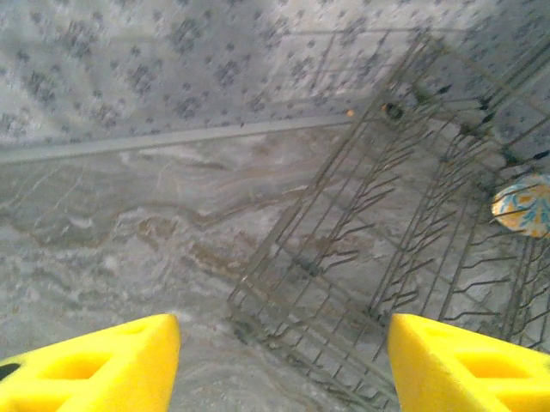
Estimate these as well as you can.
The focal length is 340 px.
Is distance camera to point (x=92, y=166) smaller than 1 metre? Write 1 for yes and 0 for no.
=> 1
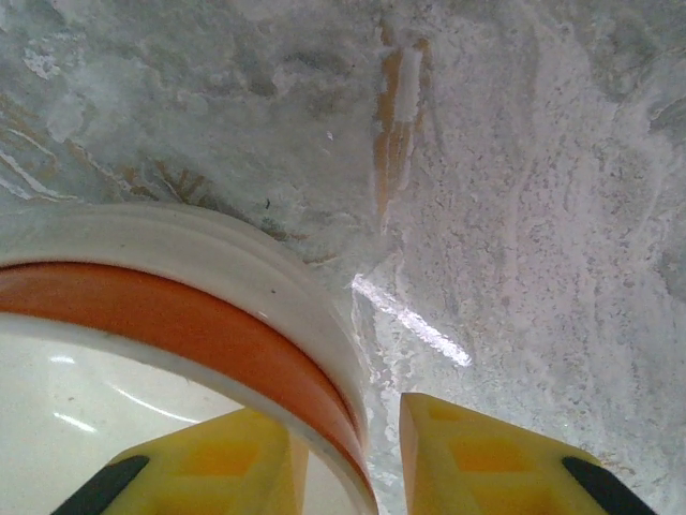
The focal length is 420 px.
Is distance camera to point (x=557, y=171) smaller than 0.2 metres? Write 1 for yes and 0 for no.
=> 1
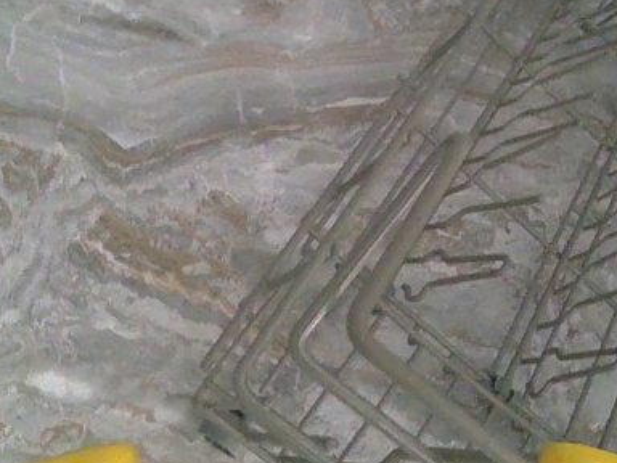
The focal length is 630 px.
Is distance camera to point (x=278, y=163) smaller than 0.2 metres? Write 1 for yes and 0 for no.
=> 0
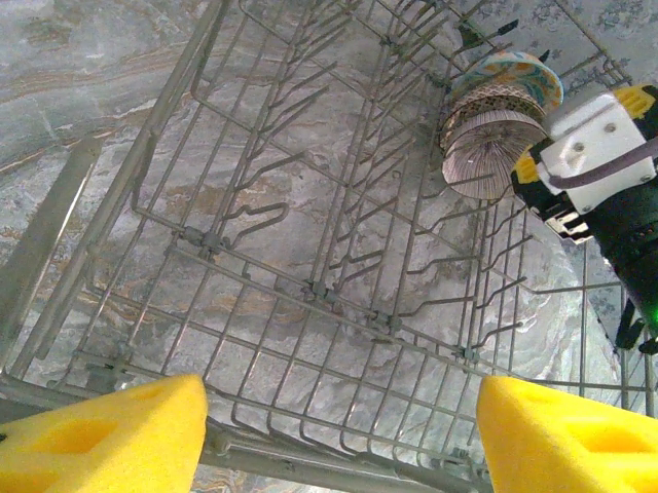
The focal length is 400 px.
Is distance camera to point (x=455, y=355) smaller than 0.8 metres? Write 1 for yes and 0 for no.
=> 1
